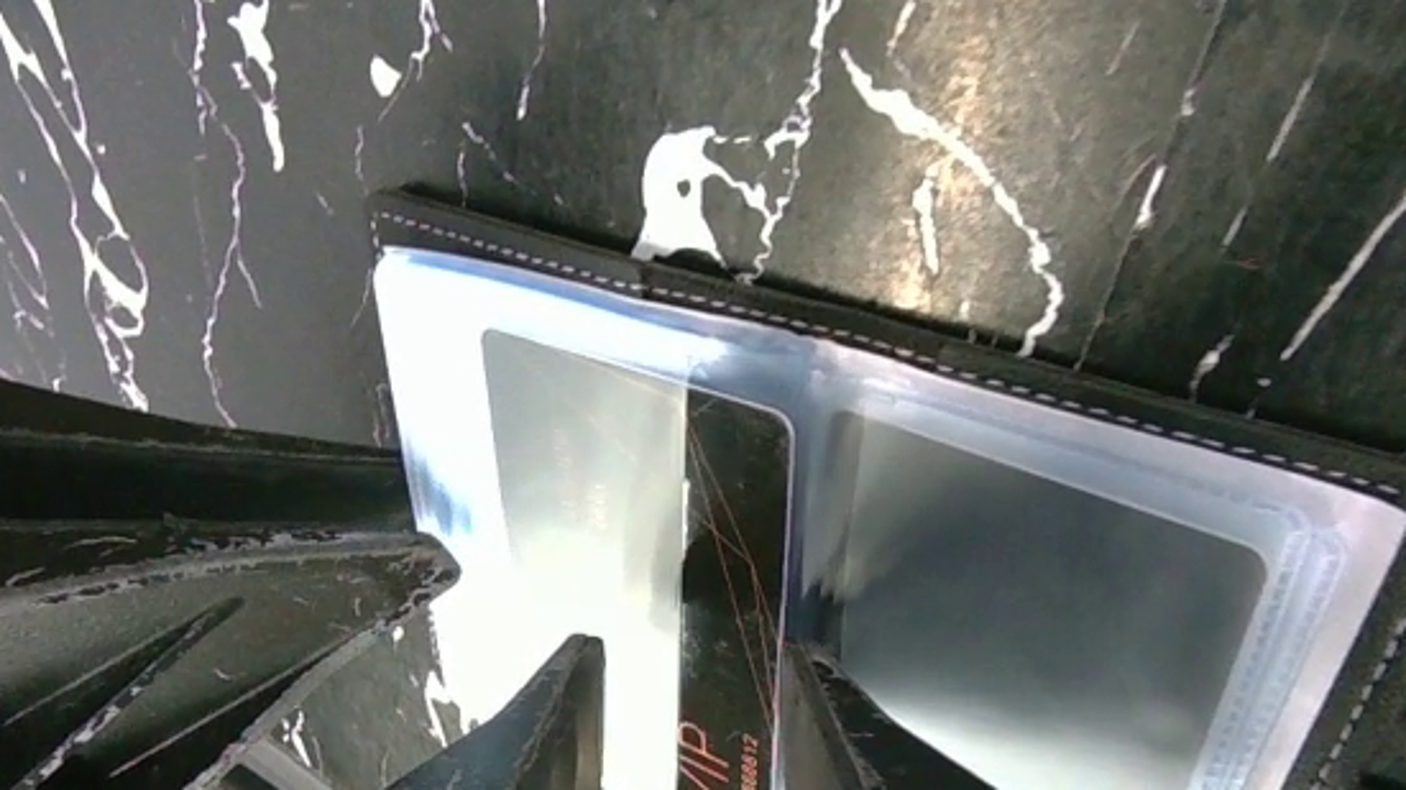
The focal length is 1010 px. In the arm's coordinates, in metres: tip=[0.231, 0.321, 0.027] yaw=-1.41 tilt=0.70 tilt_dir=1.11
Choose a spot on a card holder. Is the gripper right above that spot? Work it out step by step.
Card holder: at (1143, 607)
Spot straight below the gripper: (712, 651)
Offset right in the picture ≈ 0.057 m
Offset up in the picture ≈ 0.024 m
Picture right, in the arm's axes = (cos(yaw), sin(yaw)) = (cos(-1.41), sin(-1.41)) = (0.160, -0.987)
Picture up, in the arm's axes = (-sin(yaw), cos(yaw)) = (0.987, 0.160)
Move = offset right * picture right + offset up * picture up = 0.057 * (0.160, -0.987) + 0.024 * (0.987, 0.160) = (0.033, -0.052) m
New position = tip + move = (0.231, 0.321) + (0.033, -0.052) = (0.264, 0.269) m
Distance to move = sqrt(0.033^2 + (-0.052)^2) = 0.062 m
Lined up (within 0.02 m)? 0.062 >= 0.02, so no
